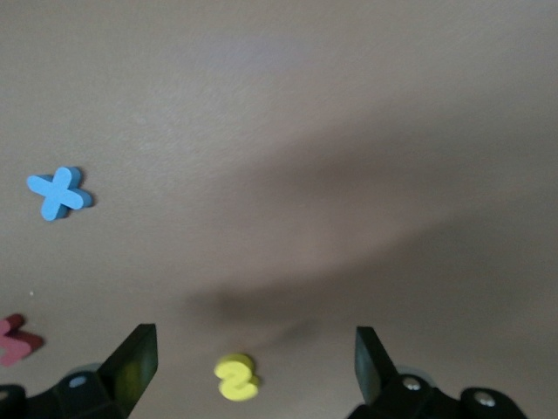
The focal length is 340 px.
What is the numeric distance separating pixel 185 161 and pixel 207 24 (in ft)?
0.22

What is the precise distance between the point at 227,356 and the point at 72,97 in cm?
15.9

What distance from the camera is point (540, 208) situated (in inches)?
6.53

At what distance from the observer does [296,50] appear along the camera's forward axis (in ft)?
0.52

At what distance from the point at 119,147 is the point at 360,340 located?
0.15 meters

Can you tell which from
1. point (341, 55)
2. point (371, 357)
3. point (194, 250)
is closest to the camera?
point (371, 357)

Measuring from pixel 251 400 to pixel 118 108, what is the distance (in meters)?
0.18

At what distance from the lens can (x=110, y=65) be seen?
0.17 metres

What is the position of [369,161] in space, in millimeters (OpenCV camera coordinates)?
(43, -25, 166)

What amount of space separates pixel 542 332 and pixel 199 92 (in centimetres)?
21.8

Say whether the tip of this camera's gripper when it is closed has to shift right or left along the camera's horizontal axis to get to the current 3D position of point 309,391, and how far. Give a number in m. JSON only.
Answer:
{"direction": "right", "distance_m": 0.027}

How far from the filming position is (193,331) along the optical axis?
0.19m

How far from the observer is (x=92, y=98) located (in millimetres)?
168

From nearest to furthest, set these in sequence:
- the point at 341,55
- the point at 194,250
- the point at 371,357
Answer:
the point at 371,357, the point at 341,55, the point at 194,250

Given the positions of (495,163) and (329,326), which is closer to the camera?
(495,163)

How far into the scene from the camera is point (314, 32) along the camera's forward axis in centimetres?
15.7

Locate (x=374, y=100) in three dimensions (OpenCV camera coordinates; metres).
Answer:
(0.045, -0.053, 0.161)

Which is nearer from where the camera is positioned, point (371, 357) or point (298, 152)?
point (371, 357)

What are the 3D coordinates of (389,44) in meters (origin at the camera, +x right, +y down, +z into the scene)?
(0.050, -0.077, 0.156)

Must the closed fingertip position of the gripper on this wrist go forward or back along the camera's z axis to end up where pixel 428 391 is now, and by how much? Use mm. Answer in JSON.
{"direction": "back", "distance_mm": 63}

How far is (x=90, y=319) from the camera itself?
7.53 inches

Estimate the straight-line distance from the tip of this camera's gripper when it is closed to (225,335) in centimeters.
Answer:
3.3

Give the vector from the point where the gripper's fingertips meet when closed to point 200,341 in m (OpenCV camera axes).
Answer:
(-0.035, 0.014, 0.026)

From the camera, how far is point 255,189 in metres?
0.17

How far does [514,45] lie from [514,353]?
0.16 m

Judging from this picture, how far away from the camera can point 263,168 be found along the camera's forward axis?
17.0 cm
